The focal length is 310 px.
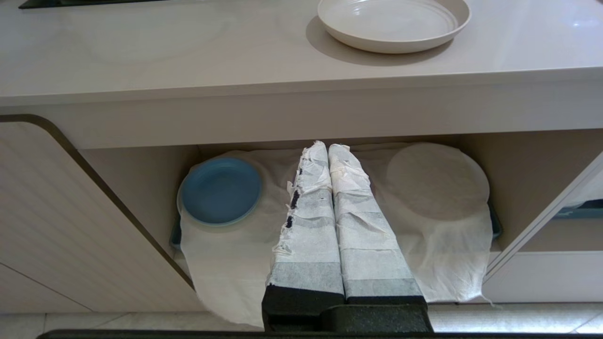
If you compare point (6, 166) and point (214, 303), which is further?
point (214, 303)

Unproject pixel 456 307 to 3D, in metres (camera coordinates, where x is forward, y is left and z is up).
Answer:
(1.030, -0.520, -0.457)

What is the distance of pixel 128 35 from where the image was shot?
0.454 meters

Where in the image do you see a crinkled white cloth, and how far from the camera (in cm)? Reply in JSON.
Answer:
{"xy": [235, 254], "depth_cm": 71.0}

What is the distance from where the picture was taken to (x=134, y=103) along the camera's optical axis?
14.73 inches

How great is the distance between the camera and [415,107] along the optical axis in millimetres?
384

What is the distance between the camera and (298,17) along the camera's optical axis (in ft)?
1.524

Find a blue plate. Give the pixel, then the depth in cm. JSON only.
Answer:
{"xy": [221, 189], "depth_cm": 79.4}

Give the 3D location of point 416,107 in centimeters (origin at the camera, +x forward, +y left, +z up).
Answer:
(38.4, -14.2, 8.2)

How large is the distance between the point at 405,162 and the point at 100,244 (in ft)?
2.462

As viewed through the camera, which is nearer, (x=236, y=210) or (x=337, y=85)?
(x=337, y=85)

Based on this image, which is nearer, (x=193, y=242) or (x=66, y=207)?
(x=66, y=207)

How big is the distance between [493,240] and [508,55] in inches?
20.48

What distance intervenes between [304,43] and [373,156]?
0.515 meters

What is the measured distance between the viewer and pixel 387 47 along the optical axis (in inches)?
14.37

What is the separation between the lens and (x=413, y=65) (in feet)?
1.193

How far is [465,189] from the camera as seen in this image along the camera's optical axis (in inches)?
30.17

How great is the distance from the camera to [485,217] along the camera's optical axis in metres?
0.714

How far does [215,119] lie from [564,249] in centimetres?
85.1
